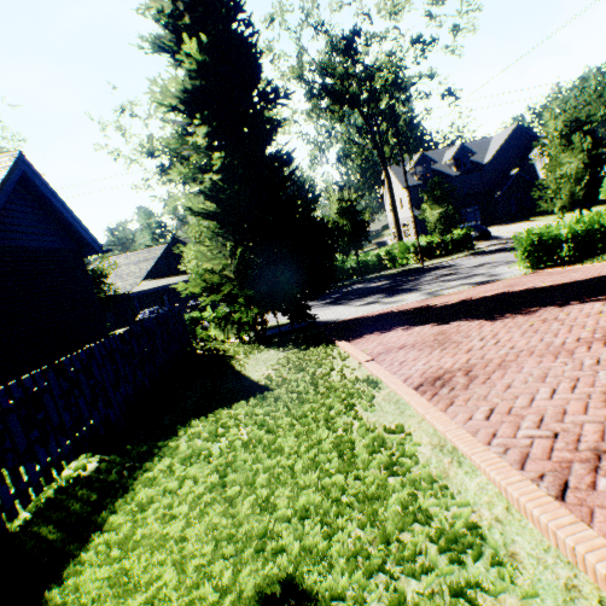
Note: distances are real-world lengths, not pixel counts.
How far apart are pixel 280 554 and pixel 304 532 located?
0.72 feet

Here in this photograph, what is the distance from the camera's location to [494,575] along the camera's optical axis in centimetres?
217

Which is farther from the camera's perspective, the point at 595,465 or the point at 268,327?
the point at 268,327

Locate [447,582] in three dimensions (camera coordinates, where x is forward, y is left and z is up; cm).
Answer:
(219, -86, -167)

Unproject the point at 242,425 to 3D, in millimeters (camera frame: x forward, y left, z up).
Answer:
(5219, 803, -1666)

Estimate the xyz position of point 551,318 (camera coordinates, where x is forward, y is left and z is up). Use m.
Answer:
(6.90, -4.63, -0.29)

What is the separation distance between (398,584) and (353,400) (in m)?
3.00

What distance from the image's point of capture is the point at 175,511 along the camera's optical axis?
11.3 feet

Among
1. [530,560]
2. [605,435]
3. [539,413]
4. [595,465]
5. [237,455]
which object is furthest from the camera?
[237,455]

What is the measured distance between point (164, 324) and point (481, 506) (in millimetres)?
8440

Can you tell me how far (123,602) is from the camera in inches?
99.4

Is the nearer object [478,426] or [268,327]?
[478,426]

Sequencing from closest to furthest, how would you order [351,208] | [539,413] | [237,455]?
[539,413], [237,455], [351,208]

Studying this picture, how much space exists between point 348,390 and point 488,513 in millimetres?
3170

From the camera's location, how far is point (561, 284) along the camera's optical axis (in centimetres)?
1044

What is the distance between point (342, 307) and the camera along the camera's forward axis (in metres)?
20.2

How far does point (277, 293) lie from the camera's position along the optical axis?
41.9 ft

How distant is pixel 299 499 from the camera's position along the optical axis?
9.95 ft

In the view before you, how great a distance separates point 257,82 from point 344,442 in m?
13.4

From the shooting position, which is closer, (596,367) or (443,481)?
(443,481)

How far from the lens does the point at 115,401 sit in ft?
20.9

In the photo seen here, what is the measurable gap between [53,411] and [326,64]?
31.3m

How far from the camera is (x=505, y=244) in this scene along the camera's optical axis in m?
31.0
